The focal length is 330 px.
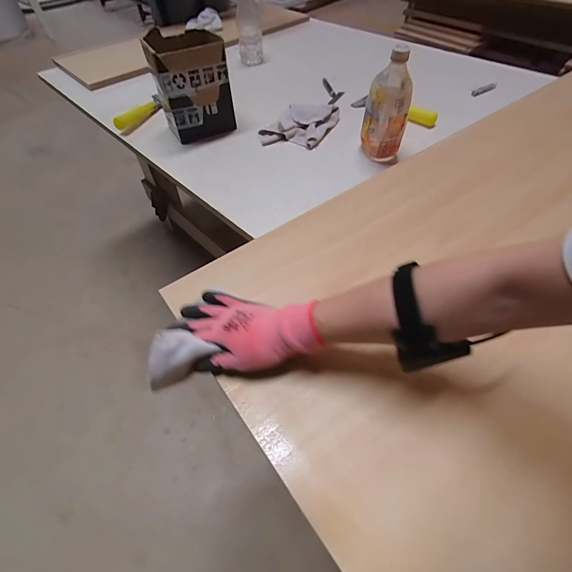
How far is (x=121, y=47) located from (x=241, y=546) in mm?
1674

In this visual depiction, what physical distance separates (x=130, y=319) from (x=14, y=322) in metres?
0.487

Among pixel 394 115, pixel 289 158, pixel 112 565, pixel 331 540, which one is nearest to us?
pixel 331 540

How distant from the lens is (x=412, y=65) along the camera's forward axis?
3.791 feet

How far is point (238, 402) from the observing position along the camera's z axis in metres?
0.367

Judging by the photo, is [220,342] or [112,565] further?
[112,565]

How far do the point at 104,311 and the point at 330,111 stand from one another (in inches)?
49.64

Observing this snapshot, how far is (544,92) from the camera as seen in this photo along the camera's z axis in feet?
2.711

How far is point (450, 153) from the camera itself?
2.309 ft

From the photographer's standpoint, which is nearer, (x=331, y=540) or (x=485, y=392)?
(x=331, y=540)

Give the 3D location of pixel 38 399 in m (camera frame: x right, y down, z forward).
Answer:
(-0.893, 0.408, 1.185)

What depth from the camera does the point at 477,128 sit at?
0.777 m

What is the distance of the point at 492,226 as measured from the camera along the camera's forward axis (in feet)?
1.861

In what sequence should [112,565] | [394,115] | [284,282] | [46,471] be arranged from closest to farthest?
[284,282], [394,115], [112,565], [46,471]

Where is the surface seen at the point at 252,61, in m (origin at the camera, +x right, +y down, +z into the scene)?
(-0.115, -0.767, 1.121)

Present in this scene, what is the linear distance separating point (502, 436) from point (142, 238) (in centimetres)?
168.4

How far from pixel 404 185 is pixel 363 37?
1061 millimetres

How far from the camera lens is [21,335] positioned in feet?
4.429

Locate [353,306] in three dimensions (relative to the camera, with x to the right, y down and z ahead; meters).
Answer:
(0.066, 0.020, 0.323)

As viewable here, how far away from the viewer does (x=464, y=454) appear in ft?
1.106

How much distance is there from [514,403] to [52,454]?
4.226 ft

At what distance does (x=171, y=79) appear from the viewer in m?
0.674

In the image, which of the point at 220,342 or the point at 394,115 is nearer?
the point at 220,342
